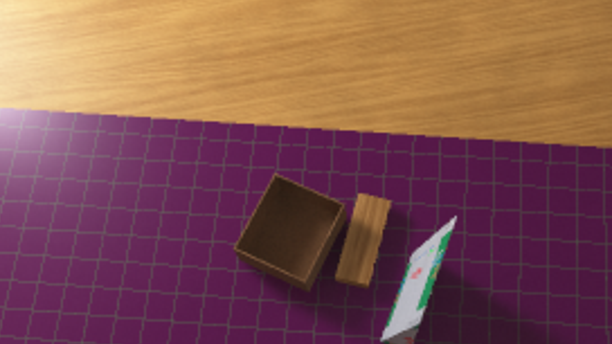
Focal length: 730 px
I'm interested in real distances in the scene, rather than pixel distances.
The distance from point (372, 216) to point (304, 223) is 2.5in.
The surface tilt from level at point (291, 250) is 0°.
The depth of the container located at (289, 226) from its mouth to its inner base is 1.4in.
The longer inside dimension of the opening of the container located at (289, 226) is 3.0in.
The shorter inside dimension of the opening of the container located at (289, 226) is 2.6in.
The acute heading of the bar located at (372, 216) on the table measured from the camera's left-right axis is 74°.
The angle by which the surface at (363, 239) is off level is 0°.
